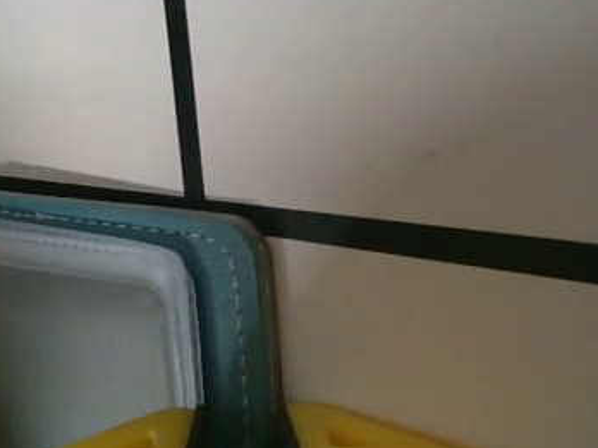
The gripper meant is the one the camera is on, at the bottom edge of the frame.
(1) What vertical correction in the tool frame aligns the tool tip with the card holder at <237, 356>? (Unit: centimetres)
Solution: up: 1.2 cm
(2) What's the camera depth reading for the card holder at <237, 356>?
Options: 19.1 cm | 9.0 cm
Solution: 9.0 cm
